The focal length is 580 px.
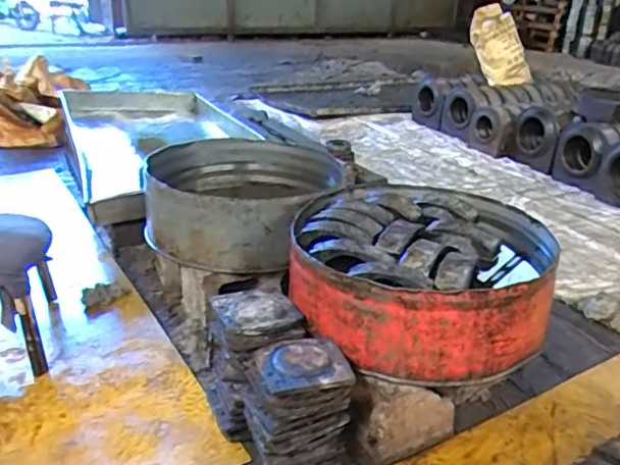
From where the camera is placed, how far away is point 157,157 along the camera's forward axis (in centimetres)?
154.4

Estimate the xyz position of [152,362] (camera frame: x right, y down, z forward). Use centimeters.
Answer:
(-37.8, 31.2, 139.2)

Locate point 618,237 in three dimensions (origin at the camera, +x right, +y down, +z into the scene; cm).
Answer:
(114.2, 1.7, 214.9)

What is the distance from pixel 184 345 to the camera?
56.91 inches

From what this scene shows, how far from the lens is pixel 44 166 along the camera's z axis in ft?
6.621

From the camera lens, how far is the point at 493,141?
9.128ft

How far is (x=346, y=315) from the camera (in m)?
1.069

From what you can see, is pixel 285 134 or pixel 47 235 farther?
pixel 285 134

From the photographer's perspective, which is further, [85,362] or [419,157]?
[419,157]

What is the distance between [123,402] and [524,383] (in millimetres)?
925

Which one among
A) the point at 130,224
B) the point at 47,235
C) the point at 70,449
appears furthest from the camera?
the point at 130,224

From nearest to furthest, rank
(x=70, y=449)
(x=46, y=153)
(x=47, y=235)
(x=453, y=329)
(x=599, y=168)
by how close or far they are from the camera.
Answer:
(x=453, y=329), (x=70, y=449), (x=47, y=235), (x=46, y=153), (x=599, y=168)

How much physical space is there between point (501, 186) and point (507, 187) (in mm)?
29

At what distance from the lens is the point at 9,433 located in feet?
3.880

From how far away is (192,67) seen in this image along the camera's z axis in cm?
281.4

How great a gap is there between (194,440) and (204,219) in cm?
47.1

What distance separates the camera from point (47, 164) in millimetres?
2047

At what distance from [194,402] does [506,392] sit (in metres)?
0.717

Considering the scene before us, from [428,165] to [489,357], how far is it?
5.470 feet

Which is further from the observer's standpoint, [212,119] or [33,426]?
[212,119]

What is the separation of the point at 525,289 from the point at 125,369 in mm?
914

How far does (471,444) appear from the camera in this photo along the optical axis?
3.930ft

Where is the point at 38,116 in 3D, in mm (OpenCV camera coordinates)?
(-959, -408, 2047)
